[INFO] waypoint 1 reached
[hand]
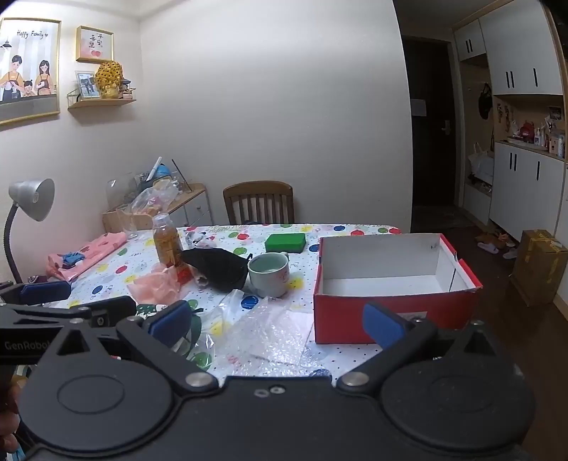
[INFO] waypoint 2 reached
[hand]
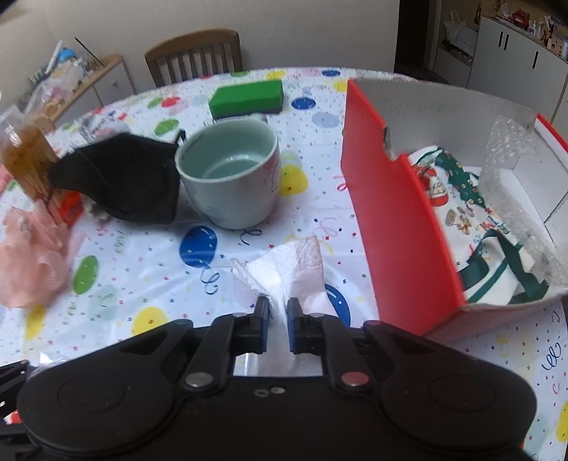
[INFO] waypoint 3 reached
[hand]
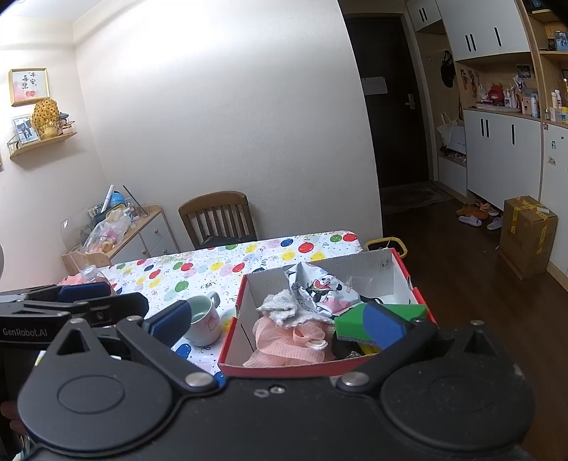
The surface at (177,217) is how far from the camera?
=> approximately 4.9 feet
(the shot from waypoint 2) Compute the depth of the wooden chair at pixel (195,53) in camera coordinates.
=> approximately 2.9 feet
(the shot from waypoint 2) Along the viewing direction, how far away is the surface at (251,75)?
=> approximately 1.5 feet
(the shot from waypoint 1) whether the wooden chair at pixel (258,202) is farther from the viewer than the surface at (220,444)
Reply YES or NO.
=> YES
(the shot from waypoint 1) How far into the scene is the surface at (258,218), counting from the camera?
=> approximately 5.2 feet
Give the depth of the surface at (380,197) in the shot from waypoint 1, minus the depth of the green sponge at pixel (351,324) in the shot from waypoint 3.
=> 3.7 feet
